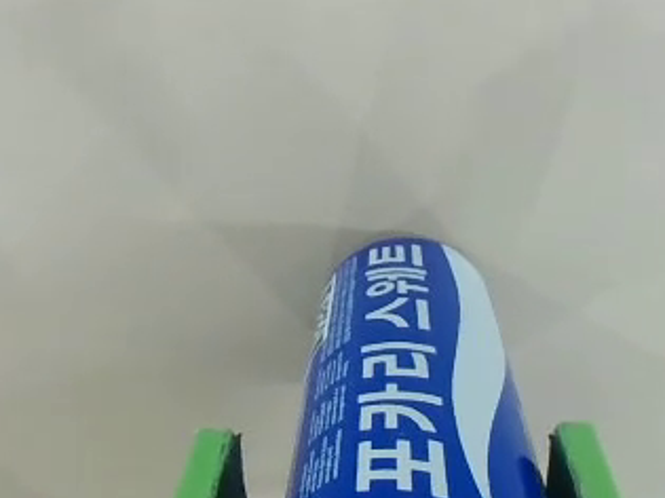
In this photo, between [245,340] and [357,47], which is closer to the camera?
[357,47]

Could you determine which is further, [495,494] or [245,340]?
[245,340]

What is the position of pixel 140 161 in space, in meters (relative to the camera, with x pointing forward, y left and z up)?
(0.215, 0.055, 0.025)

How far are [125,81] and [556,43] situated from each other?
0.119 metres

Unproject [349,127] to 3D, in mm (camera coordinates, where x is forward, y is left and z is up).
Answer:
(208, -5, 33)

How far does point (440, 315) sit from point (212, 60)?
0.095m

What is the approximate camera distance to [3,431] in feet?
0.840

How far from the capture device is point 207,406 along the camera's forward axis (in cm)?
24.4

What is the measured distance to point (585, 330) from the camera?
0.226 m

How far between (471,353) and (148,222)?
0.111 m

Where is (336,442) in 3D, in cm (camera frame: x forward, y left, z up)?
(12.9, -0.1, -3.3)

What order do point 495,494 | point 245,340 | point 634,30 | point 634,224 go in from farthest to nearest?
1. point 245,340
2. point 634,224
3. point 634,30
4. point 495,494

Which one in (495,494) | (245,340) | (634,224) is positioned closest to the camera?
(495,494)

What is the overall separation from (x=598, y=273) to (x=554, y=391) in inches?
1.67

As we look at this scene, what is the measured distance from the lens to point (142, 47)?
203 mm

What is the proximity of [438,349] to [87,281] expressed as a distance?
4.96 inches

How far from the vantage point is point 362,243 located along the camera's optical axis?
220mm

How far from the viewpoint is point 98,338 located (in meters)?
0.238

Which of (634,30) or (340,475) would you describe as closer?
(340,475)

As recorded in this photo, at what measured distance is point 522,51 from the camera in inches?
7.75

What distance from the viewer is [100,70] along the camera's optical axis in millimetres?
206

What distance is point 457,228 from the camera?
216 millimetres

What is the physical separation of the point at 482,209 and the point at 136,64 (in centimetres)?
10.6
